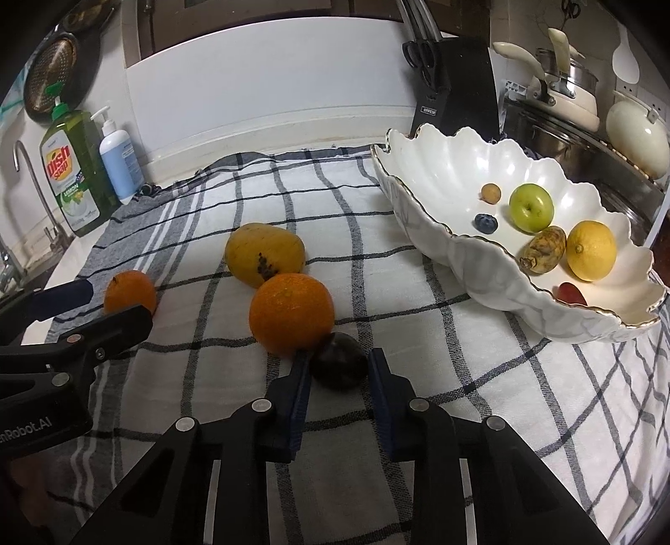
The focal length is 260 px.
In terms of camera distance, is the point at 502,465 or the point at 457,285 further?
the point at 457,285

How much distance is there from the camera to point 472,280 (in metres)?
0.119

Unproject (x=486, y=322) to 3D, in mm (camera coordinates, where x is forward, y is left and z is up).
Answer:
(148, -97, -22)

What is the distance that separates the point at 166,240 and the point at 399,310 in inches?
9.53

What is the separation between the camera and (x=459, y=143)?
243mm

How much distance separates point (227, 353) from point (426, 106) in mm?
456

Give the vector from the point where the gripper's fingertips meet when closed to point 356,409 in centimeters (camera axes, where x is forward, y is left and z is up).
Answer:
(-1.1, -0.8, -2.3)

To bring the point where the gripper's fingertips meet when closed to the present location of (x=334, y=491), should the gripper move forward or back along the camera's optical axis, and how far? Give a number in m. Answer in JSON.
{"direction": "back", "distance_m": 0.039}

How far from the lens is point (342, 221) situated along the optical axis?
0.227 metres

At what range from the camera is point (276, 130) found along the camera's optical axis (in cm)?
37.5

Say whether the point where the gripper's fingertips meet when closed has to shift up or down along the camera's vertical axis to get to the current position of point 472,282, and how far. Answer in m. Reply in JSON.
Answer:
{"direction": "up", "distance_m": 0.040}

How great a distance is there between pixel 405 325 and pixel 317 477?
9.8 cm

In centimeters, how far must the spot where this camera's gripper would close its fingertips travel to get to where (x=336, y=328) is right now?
2.6

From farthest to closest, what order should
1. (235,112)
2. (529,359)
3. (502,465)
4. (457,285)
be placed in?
(235,112), (457,285), (529,359), (502,465)

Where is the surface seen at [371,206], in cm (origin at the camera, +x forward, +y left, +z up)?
(24.3, -3.2, 8.0)

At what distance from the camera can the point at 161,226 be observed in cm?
24.9

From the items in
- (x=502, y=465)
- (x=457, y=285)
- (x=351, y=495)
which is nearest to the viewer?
(x=502, y=465)

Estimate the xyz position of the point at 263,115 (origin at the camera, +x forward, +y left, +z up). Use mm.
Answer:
(361, 131, 299)

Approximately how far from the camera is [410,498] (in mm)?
86

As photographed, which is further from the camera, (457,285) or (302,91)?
(302,91)

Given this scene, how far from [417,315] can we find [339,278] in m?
0.059

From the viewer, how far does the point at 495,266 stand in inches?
3.66

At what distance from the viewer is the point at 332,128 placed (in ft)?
1.301

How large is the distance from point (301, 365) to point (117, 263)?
263mm

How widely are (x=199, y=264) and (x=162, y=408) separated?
124mm

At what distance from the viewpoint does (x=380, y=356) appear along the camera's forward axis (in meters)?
0.111

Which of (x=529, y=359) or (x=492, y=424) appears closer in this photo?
(x=492, y=424)
